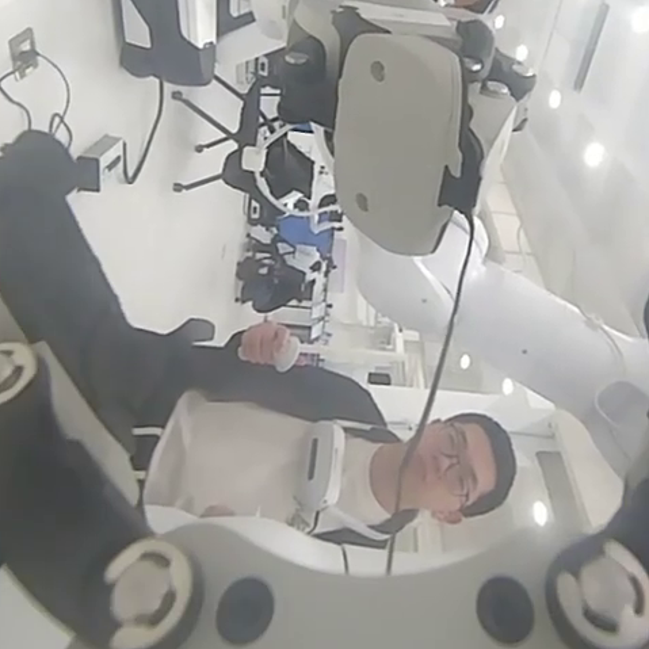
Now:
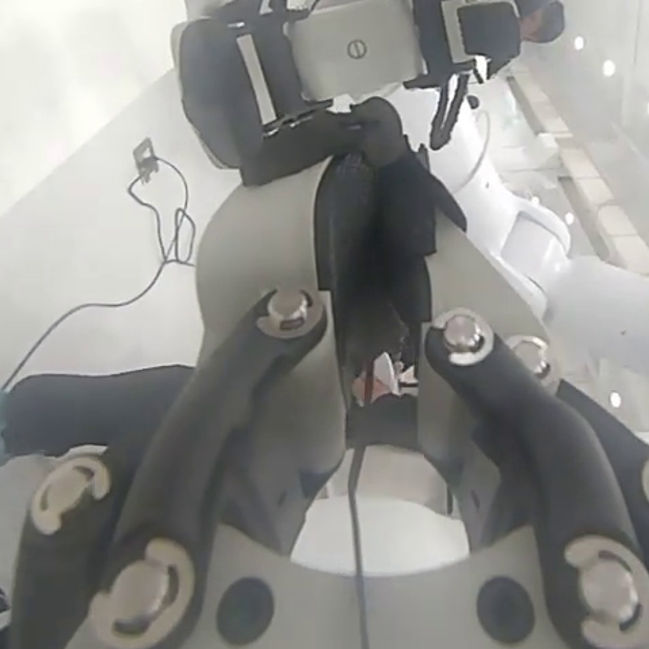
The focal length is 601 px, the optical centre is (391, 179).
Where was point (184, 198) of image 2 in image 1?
[64, 103]
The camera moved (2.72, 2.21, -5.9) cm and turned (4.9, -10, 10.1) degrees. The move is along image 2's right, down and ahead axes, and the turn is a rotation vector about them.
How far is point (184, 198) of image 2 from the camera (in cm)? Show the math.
Same point in image 1: (64, 103)
Lens distortion: small
Without the rotation = (64, 103) rotated by (-4.9, 10, -10.1) degrees = (187, 203)
Parallax in y = 203 - 198 = 5 px, too small to triangulate
Depth by eye ~ 211.5 cm
